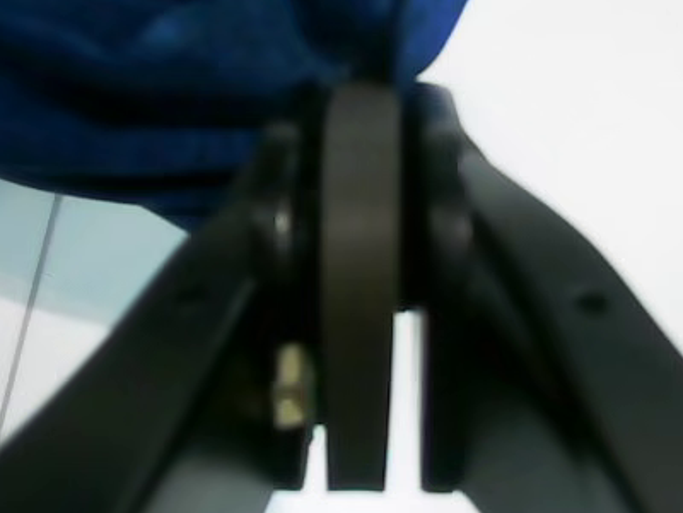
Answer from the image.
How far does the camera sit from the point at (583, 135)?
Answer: Estimated at 28 centimetres.
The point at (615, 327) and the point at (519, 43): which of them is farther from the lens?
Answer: Looks like the point at (519, 43).
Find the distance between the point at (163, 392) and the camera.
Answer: The point at (163, 392) sits about 7 centimetres away.
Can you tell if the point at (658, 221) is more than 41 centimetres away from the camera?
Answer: nope
